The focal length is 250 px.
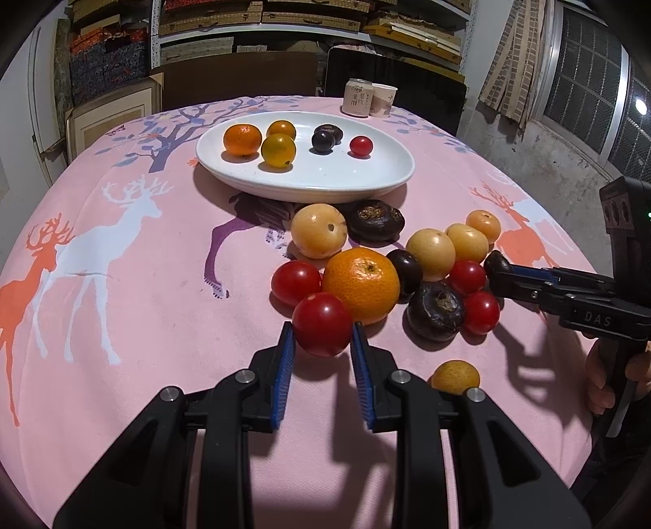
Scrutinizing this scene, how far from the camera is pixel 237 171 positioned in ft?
0.801

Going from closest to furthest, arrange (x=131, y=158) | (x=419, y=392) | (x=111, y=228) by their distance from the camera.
(x=419, y=392)
(x=111, y=228)
(x=131, y=158)

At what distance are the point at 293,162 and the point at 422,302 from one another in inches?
8.46

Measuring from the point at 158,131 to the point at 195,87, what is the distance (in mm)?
928

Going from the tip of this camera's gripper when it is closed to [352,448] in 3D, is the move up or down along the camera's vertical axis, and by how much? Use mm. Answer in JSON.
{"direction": "down", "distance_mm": 57}

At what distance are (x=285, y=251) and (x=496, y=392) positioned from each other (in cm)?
18.8

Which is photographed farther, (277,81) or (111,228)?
(277,81)

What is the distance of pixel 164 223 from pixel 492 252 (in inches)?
11.38

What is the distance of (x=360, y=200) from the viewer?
21.3 centimetres

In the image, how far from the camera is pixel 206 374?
118 mm

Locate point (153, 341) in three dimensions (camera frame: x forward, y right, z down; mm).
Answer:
(123, -103, 44)

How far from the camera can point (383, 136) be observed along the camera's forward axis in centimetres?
32.0

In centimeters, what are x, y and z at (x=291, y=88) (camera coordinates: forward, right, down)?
(109.4, -15.9, -96.9)

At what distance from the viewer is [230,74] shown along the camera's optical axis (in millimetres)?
934

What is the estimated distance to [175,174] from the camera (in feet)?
0.816

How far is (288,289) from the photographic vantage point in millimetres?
141

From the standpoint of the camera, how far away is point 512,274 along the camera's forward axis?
0.148 meters

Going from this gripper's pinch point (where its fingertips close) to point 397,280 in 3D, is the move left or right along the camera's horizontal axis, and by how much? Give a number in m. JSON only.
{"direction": "right", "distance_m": 0.044}

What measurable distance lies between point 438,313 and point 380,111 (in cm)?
55.8

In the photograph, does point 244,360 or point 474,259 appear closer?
point 244,360

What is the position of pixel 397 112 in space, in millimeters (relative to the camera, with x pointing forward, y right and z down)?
(585, 215, -439)

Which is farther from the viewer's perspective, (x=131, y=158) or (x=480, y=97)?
(x=480, y=97)

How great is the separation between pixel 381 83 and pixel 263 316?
1472 mm

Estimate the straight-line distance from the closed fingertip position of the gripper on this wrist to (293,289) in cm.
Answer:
2.9

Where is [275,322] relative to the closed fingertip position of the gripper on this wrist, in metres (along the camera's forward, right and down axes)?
(0.017, -0.027, -0.002)

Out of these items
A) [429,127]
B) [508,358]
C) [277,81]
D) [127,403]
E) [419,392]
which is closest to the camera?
[419,392]

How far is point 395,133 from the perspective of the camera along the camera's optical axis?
448 millimetres
